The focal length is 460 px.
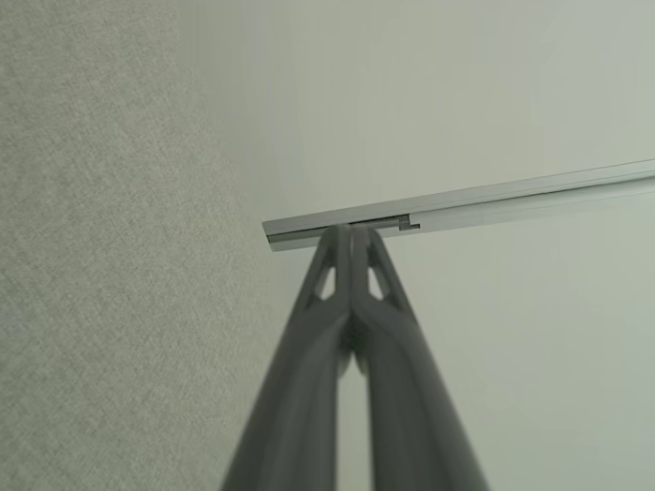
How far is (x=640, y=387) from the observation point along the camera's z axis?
31.34 inches

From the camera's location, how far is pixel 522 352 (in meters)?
0.828

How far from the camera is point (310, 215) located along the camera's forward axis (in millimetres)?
765

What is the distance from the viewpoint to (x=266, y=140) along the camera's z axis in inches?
27.86

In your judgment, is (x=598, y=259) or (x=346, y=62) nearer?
(x=346, y=62)

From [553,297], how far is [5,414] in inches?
30.57

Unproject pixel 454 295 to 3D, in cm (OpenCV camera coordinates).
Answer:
(22.1, 8.7, 79.7)

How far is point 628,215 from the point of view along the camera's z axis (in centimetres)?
67.6

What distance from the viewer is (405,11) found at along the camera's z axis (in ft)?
1.940

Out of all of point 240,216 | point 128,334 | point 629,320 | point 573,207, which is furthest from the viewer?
point 629,320

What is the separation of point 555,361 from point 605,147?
404 millimetres

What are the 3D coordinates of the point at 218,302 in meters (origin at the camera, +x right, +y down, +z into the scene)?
(-0.073, 0.038, 0.321)

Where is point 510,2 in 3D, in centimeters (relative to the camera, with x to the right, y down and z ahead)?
(24.3, -32.4, 56.6)

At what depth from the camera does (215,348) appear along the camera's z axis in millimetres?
310

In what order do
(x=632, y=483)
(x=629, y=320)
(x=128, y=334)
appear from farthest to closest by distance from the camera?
(x=632, y=483)
(x=629, y=320)
(x=128, y=334)

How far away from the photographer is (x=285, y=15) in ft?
2.020

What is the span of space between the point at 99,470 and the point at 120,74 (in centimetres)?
19.9

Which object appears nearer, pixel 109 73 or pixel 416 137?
pixel 109 73

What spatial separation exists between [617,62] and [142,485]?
700 mm

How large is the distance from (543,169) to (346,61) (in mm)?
338

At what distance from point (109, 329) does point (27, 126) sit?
96 millimetres

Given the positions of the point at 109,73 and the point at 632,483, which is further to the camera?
the point at 632,483

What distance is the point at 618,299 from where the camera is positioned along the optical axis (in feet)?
2.446
